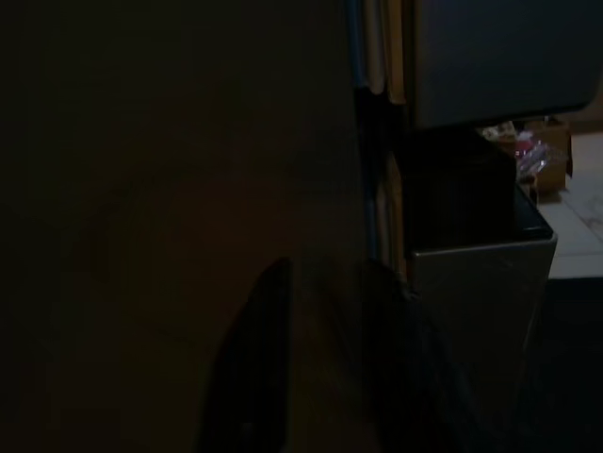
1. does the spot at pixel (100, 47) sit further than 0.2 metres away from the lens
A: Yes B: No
B: No
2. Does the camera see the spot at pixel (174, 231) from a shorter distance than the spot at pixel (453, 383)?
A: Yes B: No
B: No
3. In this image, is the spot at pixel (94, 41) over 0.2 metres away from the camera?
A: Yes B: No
B: No
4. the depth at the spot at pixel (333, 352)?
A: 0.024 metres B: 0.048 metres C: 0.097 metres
C: 0.097 metres
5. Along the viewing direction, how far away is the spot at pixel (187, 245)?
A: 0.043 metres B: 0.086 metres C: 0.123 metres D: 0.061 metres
B: 0.086 metres
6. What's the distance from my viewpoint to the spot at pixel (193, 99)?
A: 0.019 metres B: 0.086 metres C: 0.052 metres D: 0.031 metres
B: 0.086 metres
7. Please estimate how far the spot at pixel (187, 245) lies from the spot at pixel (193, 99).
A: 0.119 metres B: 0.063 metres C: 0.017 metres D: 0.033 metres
D: 0.033 metres
